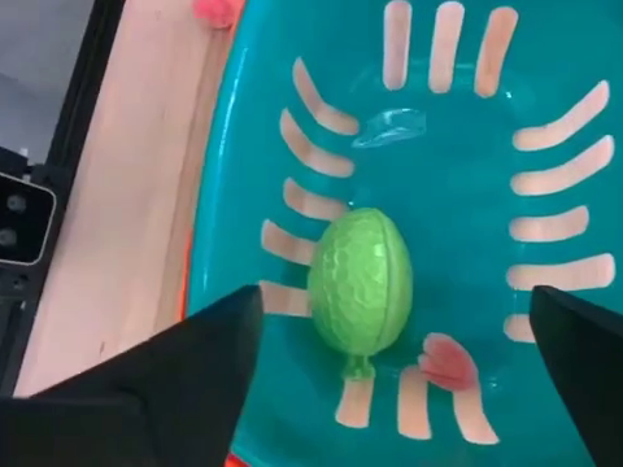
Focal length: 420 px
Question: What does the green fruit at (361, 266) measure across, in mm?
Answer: 46

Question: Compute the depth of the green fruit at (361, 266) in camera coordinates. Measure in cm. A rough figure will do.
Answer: 18

